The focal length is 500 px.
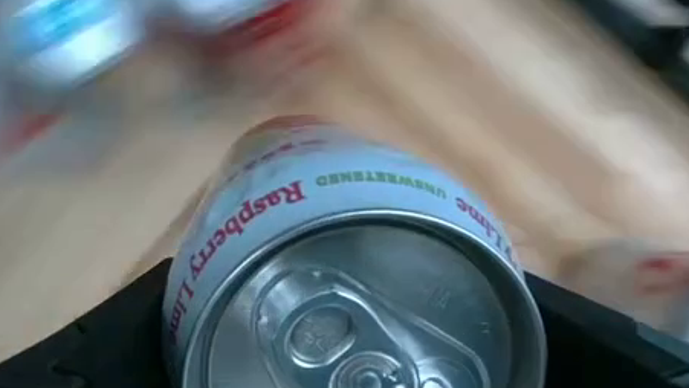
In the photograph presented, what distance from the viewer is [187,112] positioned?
0.309m

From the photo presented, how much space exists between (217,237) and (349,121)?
0.290 meters

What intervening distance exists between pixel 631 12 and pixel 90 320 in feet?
1.260

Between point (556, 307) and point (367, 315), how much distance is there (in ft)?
0.109

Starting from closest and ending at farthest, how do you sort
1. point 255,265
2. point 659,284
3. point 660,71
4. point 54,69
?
point 255,265
point 54,69
point 659,284
point 660,71

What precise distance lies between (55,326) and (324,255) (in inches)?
12.52

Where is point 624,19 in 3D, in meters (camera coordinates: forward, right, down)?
(0.346, 0.186, -0.117)

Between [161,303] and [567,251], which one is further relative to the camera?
[567,251]

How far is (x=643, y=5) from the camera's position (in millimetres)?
347

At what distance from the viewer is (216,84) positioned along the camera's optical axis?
309mm

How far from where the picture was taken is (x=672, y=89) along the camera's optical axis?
0.352 metres

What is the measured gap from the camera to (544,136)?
1.170ft

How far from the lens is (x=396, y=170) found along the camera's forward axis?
7.6 centimetres

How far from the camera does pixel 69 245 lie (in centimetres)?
31.2

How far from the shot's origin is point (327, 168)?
75 millimetres

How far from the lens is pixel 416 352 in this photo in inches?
2.95

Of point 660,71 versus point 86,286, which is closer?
point 86,286

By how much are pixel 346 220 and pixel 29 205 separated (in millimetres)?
322

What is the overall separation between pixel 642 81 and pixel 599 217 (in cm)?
9.8

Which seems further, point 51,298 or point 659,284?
point 51,298

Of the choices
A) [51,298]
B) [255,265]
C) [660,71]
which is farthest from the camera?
[660,71]

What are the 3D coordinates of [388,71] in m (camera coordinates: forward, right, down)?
(0.356, 0.031, -0.087)

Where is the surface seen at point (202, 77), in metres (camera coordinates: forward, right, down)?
(0.308, -0.091, -0.074)
